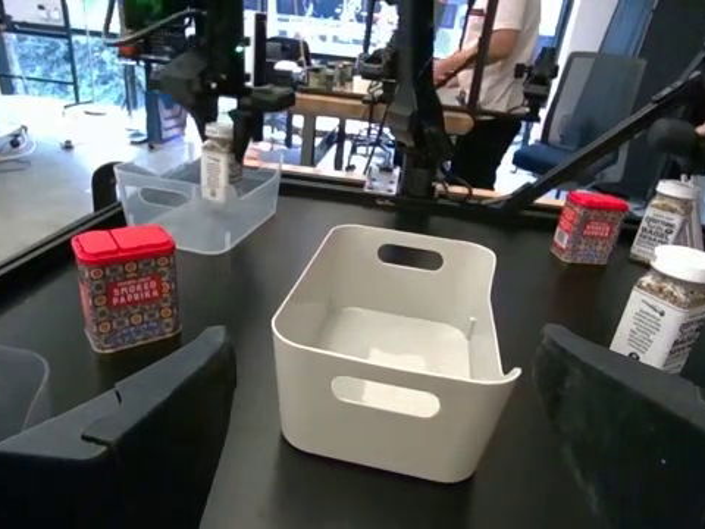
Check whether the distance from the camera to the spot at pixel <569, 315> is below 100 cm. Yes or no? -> yes
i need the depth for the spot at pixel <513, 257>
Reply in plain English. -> Close to 67.0 cm.
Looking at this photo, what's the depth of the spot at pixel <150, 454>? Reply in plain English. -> Roughly 6.7 cm from the viewpoint.
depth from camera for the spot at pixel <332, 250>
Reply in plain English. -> About 44.8 cm from the camera.
